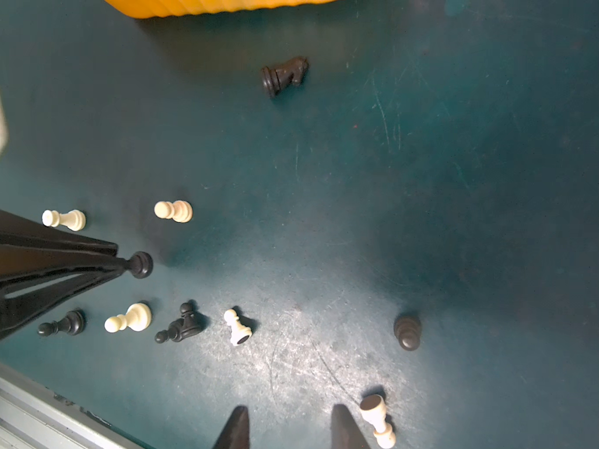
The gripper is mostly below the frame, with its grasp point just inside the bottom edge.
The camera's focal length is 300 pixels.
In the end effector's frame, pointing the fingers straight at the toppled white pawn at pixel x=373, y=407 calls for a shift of 2 inches right and 3 inches down.
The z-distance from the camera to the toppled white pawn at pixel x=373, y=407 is 7 inches.
